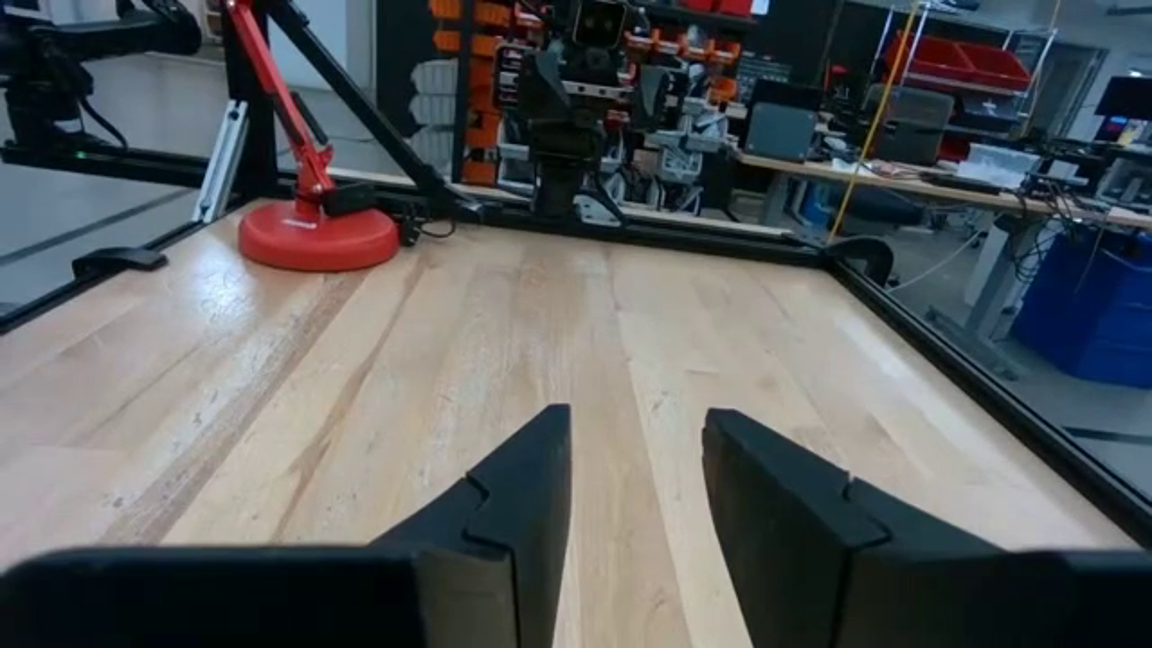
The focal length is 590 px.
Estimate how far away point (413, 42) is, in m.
3.00
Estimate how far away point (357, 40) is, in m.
3.27
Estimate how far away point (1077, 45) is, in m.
3.68
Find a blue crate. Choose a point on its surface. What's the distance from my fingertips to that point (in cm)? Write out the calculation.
Where the fingertips would meet: pixel (635, 430), depth: about 10.9 cm
Blue crate: pixel (1086, 326), depth: about 270.0 cm
Forward = object depth - fingertip depth = 270.0 - 10.9 = 259.1 cm
Right of the fingertips: about 235.6 cm
Down from the fingertips: about -3.8 cm
Distance = sqrt(forward^2 + right^2 + down^2) = sqrt(259.1^2 + 235.6^2 + (-3.8)^2) = 350.2 cm
